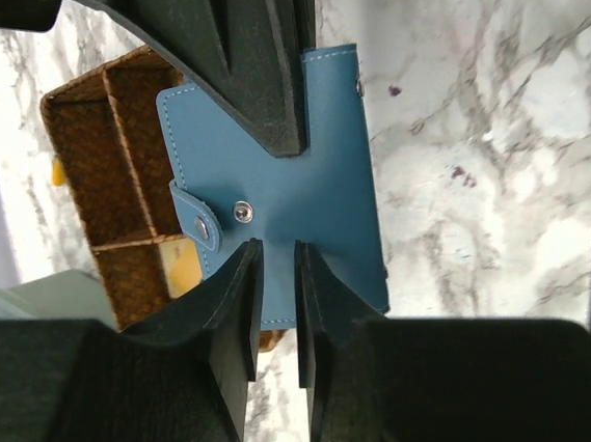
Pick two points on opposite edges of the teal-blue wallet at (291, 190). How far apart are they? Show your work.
Actual size ≈ 8.0 cm
Edges: (176, 209), (372, 177)
Size in the image = √((372 - 176)² + (209 - 177)²) = 199 px
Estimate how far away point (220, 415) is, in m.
0.094
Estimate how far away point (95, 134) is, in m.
0.424
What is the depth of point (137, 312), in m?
0.433
